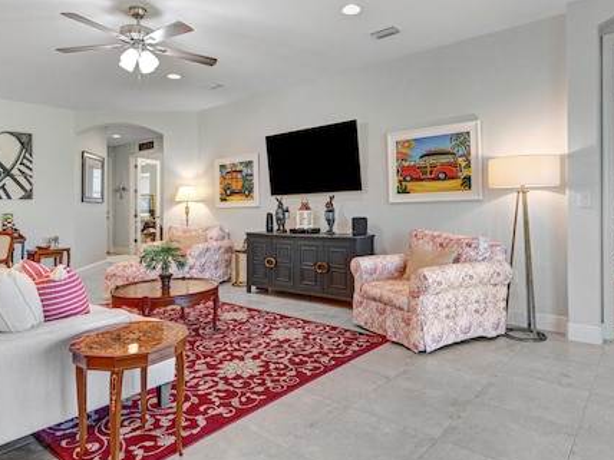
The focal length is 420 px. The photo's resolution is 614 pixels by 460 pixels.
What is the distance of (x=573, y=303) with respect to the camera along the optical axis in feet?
11.3

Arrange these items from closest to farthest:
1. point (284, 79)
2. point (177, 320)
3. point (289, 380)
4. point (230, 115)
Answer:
point (289, 380) < point (177, 320) < point (284, 79) < point (230, 115)

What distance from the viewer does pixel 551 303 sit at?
373cm

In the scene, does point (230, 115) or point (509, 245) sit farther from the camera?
point (230, 115)

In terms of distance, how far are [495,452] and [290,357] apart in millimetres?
1560

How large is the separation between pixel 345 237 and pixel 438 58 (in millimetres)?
2096

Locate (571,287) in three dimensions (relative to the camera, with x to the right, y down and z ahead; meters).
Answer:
(2.18, 0.47, 3.45)

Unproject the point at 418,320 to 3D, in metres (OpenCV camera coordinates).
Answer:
(0.83, 0.67, 3.15)

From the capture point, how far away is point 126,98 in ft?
19.9

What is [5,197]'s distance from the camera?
240 inches

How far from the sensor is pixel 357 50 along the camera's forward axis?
172 inches

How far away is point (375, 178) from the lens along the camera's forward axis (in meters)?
4.87

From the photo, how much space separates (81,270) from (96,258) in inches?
30.6

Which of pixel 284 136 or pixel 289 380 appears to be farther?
pixel 284 136

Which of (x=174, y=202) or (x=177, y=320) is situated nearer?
(x=177, y=320)

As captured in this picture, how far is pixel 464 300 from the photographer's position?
3.35 metres

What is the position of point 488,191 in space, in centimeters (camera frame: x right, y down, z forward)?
(175, -38, 405)

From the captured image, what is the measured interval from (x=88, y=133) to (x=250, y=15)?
5114 millimetres

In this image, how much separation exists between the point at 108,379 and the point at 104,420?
0.27m

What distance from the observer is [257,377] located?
2.76m

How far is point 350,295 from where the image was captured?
4530 millimetres

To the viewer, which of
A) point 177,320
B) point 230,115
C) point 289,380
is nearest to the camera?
point 289,380

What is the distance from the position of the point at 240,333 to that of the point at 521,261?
264 centimetres
